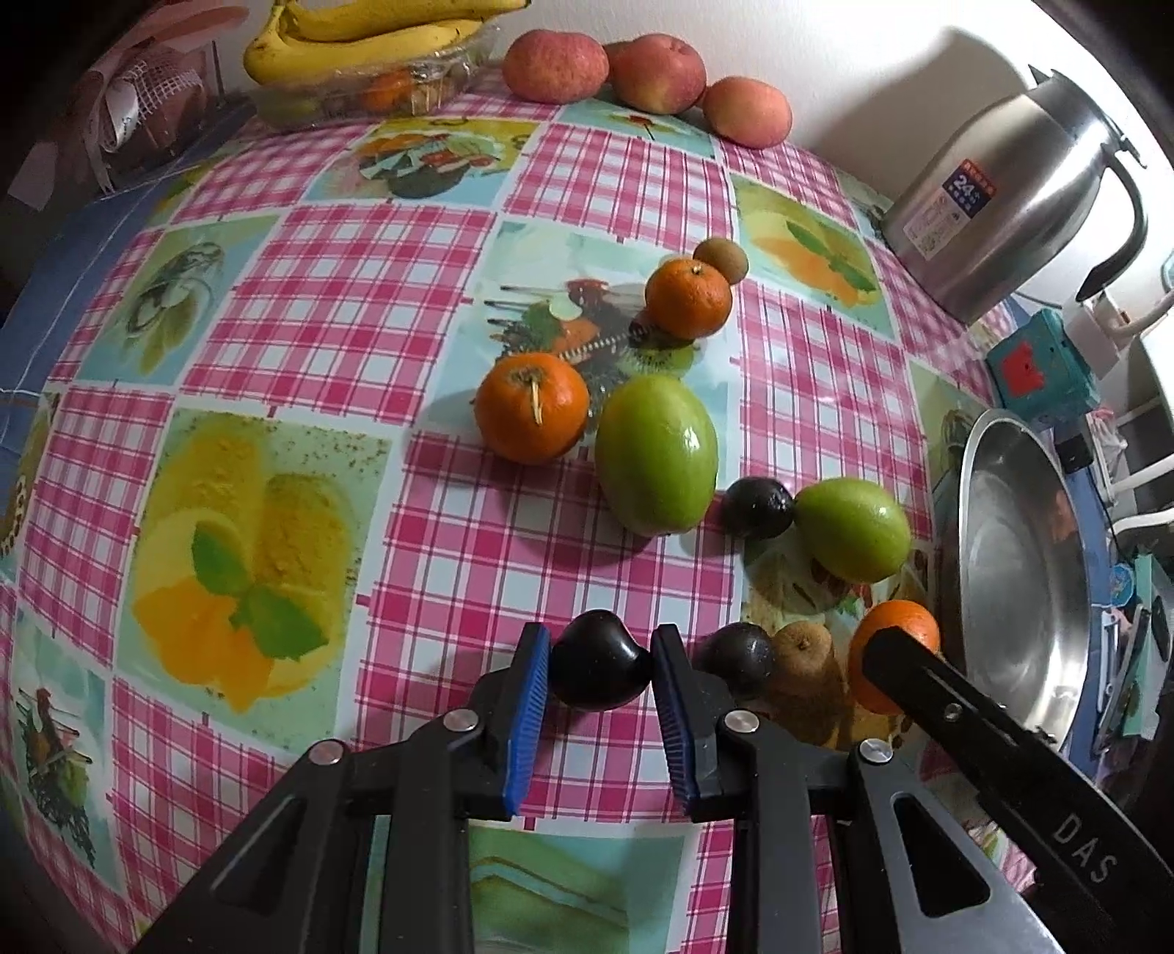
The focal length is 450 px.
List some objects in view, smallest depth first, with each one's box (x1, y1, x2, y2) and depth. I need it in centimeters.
green oval fruit: [594, 374, 718, 536], 12.6 cm
brown round fruit: [770, 621, 836, 699], 13.5 cm
green oval fruit: [795, 477, 912, 583], 13.9 cm
brown round fruit: [645, 258, 733, 341], 15.7 cm
brown round fruit: [693, 236, 749, 285], 17.6 cm

